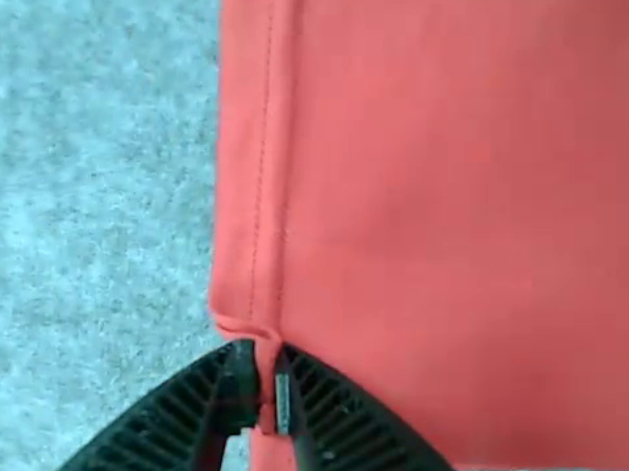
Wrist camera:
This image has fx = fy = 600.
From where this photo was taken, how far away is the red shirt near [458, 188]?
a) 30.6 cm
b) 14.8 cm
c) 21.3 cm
b)
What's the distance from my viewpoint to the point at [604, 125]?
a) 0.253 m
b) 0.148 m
b)
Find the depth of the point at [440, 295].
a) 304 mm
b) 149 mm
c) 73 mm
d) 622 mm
b)
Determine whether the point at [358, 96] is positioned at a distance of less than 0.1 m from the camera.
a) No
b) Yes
a)
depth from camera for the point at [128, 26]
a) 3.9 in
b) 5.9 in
b)
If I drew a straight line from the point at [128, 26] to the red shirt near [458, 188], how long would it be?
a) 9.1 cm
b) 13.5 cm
a)
